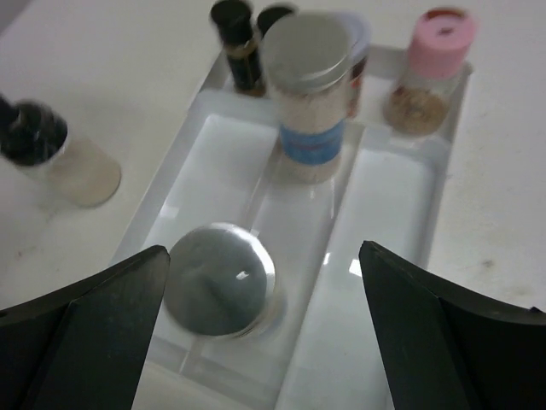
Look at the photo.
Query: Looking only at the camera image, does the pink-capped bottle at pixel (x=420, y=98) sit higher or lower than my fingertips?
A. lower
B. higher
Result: B
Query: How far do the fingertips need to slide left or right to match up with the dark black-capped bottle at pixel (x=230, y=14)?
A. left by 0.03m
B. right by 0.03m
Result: A
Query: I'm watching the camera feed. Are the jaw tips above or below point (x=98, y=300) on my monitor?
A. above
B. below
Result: A
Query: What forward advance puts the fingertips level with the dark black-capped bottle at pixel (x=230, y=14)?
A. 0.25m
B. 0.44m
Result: A
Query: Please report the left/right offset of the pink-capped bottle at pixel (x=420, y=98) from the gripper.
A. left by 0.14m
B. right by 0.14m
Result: B
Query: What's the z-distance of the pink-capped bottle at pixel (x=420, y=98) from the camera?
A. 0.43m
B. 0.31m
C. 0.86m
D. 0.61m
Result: B
